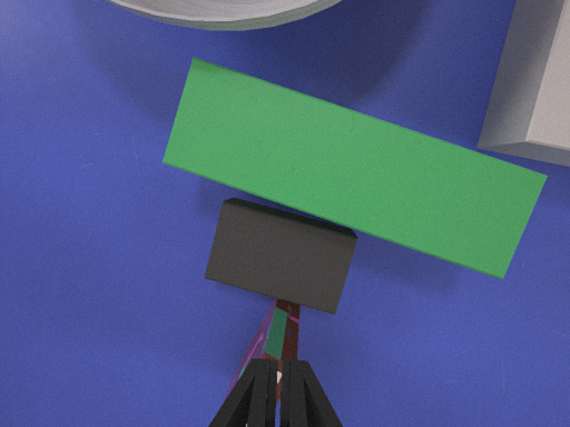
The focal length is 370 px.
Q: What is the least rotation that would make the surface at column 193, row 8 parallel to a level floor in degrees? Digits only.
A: 53
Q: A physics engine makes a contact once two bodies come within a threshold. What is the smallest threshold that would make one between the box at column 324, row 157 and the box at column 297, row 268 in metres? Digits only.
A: 0.006
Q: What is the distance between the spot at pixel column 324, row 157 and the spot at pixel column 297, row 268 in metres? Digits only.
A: 0.054
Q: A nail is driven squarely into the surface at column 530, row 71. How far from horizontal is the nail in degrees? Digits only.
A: 0
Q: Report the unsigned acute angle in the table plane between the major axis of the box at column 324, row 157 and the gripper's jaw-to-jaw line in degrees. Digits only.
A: 16
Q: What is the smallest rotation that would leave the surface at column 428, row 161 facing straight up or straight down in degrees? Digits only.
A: 0
